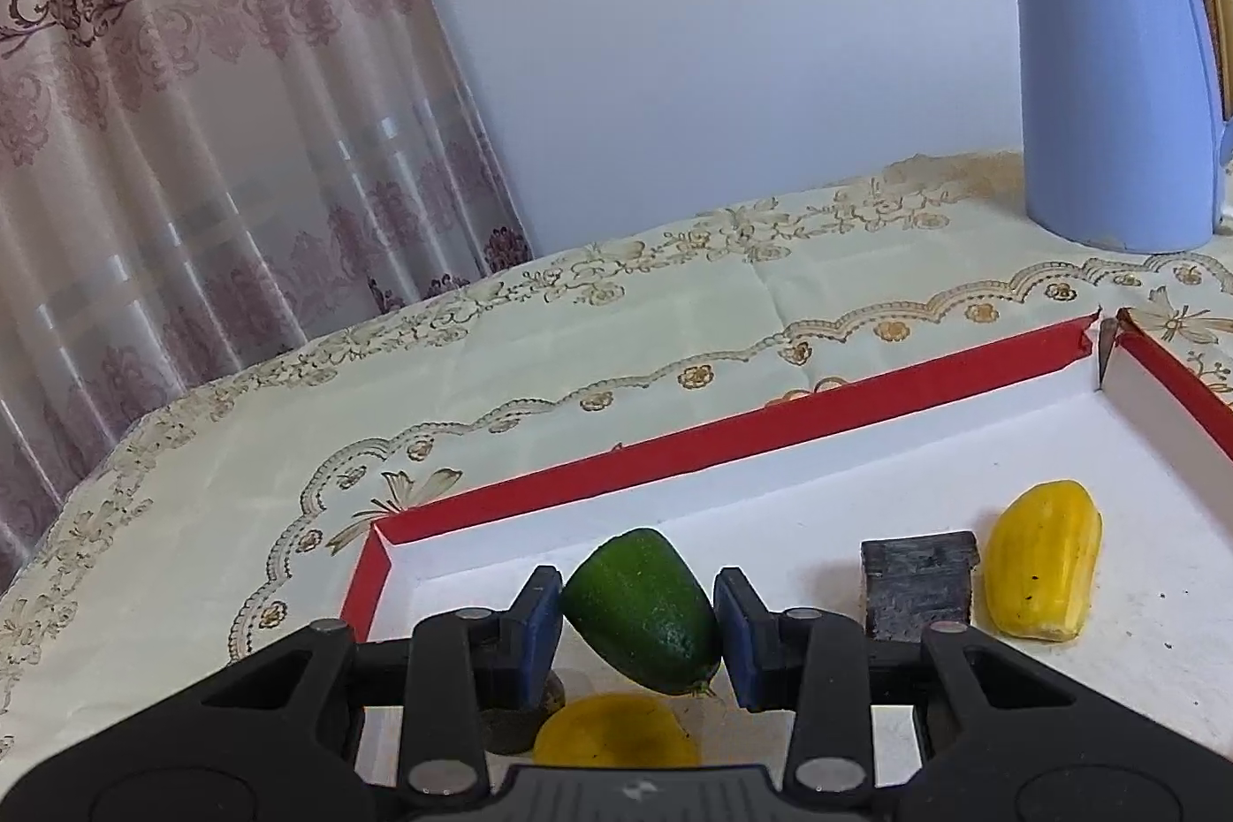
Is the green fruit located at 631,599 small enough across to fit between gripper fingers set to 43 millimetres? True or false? True.
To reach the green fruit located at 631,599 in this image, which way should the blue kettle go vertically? Down.
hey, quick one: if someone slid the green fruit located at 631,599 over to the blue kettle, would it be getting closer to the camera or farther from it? Farther.
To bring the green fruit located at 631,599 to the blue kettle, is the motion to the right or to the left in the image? Right.
